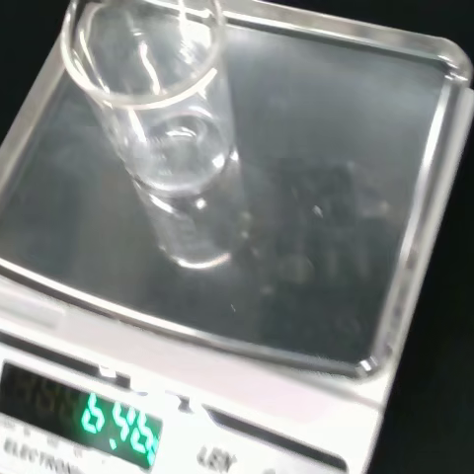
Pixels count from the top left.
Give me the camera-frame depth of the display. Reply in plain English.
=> 0.261 meters or so.
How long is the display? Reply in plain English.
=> 0.076 meters.
